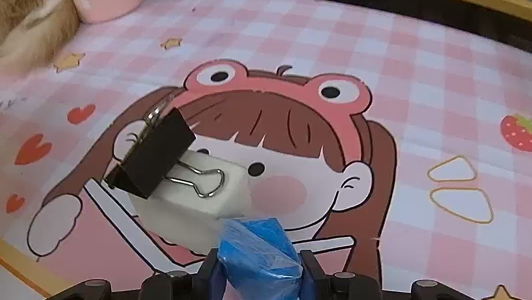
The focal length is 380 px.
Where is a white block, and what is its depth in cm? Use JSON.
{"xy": [196, 207], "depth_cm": 15.4}
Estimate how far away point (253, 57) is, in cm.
29.9
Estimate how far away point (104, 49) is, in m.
0.340
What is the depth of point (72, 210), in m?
0.209
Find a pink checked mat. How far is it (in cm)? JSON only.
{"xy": [447, 86], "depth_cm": 26.0}
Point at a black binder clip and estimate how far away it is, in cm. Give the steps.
Position in the image: (153, 154)
Opposite edges: (135, 142), (213, 195)
Size in the image = sqrt((213 - 135)**2 + (195 - 142)**2) = 94 px
Actual size ~ 4.1 cm
Depth = focal length * actual size / size in the image = 380 * 4.1 / 94 = 16.6 cm
